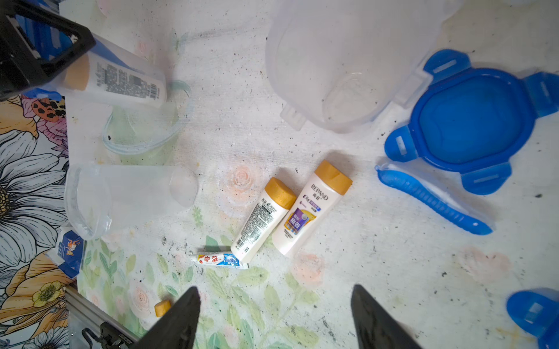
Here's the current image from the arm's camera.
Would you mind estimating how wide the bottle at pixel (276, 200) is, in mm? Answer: The real-world width of the bottle at pixel (276, 200) is close to 35 mm.
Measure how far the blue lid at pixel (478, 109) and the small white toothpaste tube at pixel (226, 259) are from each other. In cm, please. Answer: The distance from the blue lid at pixel (478, 109) to the small white toothpaste tube at pixel (226, 259) is 34.5 cm.
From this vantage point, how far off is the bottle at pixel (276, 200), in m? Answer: The estimated depth of the bottle at pixel (276, 200) from the camera is 0.252 m.
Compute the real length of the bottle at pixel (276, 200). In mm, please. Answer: Judging from the image, the bottle at pixel (276, 200) is about 121 mm long.
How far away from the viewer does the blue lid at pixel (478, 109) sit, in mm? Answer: Seen from the camera, the blue lid at pixel (478, 109) lies at a depth of 177 mm.
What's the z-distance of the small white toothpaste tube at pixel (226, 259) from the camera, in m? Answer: From where the picture was taken, the small white toothpaste tube at pixel (226, 259) is about 0.314 m away.
